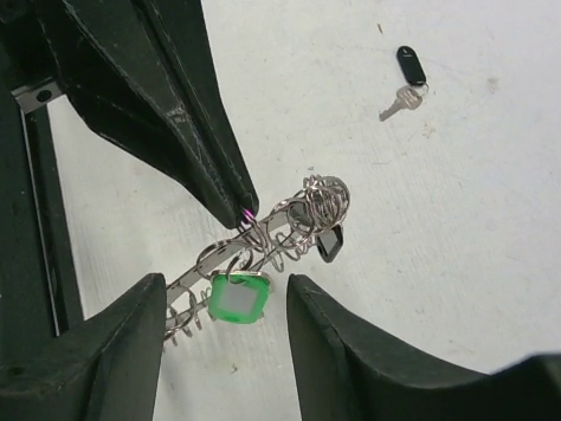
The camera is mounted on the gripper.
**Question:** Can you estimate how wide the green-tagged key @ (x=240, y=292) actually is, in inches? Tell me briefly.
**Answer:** I'd say 0.9 inches.

